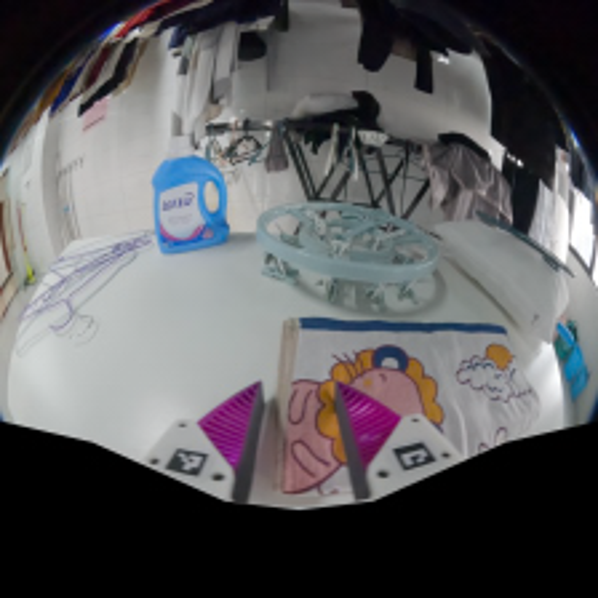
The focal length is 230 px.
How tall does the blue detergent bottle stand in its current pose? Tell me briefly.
The blue detergent bottle stands 21.1 centimetres high.
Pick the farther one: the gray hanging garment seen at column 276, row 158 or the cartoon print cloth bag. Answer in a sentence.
Of the pair the gray hanging garment seen at column 276, row 158 and the cartoon print cloth bag, the one farther out is the gray hanging garment.
